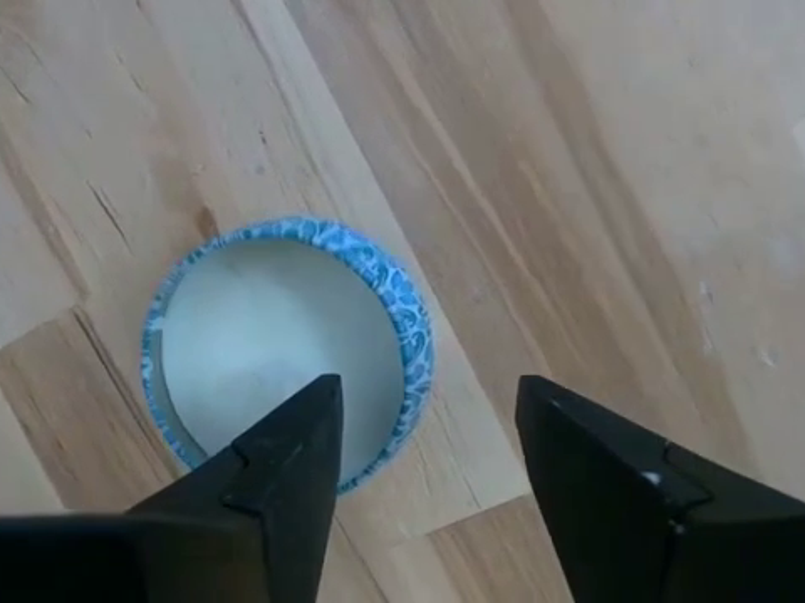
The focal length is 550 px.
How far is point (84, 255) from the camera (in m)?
0.155
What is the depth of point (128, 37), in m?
0.145
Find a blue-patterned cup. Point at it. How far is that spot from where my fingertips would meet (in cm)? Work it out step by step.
Where the fingertips would meet: pixel (441, 395), depth ≈ 10.9 cm
Blue-patterned cup: pixel (289, 304), depth ≈ 11.0 cm
Ahead = object depth - fingertip depth = 11.0 - 10.9 = 0.1 cm
Right of the fingertips ≈ -3.1 cm
Down from the fingertips ≈ -1.8 cm
Straight-line distance = √(ahead² + right² + down²) = √(0.1² + (-3.1)² + (-1.8)²) = 3.6 cm
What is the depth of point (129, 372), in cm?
15.7
